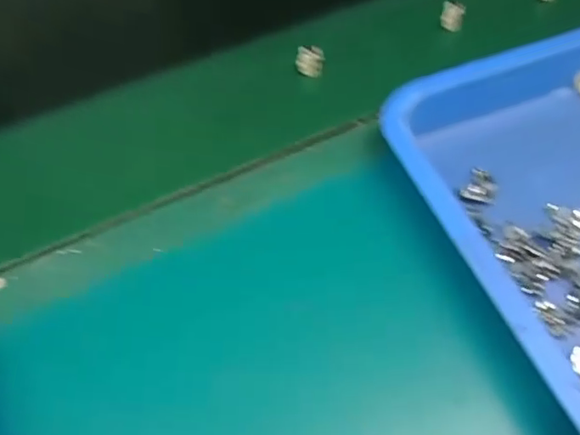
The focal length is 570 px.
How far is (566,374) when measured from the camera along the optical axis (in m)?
0.289

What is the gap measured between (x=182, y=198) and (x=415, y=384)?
0.211 meters

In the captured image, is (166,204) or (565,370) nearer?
(565,370)

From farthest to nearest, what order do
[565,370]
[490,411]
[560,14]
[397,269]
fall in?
[560,14] → [397,269] → [490,411] → [565,370]

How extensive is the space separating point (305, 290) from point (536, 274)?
15.3cm

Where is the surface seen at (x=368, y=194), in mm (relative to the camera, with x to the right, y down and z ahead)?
(58, -17, 414)

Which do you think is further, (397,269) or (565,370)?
(397,269)

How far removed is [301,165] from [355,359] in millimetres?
146

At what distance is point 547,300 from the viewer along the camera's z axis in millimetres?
346

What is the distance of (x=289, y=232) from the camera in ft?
1.328

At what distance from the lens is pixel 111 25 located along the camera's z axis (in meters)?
0.767

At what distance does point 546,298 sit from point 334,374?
146mm

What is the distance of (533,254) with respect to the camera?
1.191 ft

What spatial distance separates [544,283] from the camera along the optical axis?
1.156 ft

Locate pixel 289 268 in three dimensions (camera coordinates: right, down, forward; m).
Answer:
(0.000, 0.036, 0.400)

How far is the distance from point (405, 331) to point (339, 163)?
13.2 cm

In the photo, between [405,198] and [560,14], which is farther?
[560,14]

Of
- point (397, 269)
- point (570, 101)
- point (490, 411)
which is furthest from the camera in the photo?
point (570, 101)

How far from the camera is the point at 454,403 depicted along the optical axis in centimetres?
36.6

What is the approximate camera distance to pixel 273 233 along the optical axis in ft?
1.322

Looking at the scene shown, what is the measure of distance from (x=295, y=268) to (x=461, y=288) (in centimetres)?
11.5

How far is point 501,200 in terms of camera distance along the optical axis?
0.393m

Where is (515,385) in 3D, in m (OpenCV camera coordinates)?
(0.143, 0.106, 0.355)
